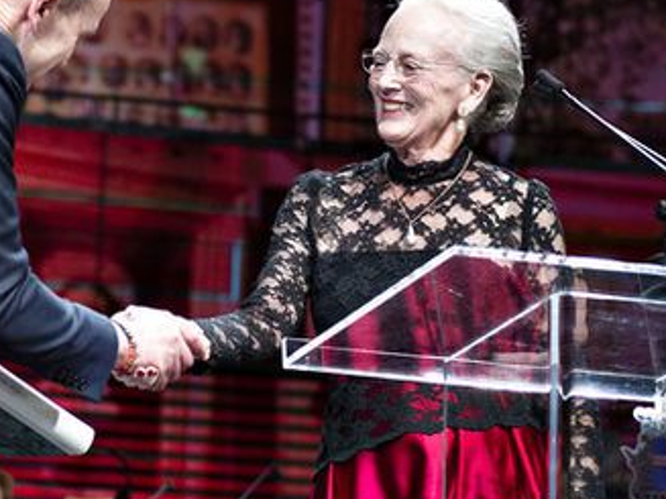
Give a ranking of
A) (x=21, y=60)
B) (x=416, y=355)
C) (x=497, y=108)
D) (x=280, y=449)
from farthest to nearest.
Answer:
(x=280, y=449) > (x=497, y=108) > (x=416, y=355) > (x=21, y=60)

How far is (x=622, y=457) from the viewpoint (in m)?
2.38

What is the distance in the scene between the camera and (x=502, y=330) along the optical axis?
2.44 meters

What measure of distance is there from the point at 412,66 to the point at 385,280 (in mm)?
333

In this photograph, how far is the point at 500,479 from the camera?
269 cm

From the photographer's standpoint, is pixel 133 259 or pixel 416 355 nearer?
pixel 416 355

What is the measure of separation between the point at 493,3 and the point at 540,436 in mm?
734

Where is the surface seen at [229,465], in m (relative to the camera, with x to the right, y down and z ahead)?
(-0.45, 0.95, 8.92)

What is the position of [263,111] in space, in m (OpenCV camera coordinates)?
(-0.33, -0.65, 9.67)

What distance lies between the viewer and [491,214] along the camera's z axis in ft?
9.84

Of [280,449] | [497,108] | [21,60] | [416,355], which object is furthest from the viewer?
[280,449]

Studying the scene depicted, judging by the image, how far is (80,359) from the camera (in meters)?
2.33

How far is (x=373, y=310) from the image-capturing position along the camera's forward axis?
96.0 inches

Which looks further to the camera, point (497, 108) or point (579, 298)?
point (497, 108)

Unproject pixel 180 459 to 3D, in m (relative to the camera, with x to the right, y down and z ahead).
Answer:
(-0.67, 0.92, 8.91)

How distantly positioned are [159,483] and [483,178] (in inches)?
236

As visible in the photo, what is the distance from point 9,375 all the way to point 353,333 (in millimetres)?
501

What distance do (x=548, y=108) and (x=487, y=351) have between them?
756 cm

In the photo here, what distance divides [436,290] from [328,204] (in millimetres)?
711

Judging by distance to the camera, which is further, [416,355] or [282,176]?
[282,176]

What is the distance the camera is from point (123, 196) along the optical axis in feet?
30.8

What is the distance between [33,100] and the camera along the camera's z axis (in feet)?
31.3

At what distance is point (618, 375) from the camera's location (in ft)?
7.81
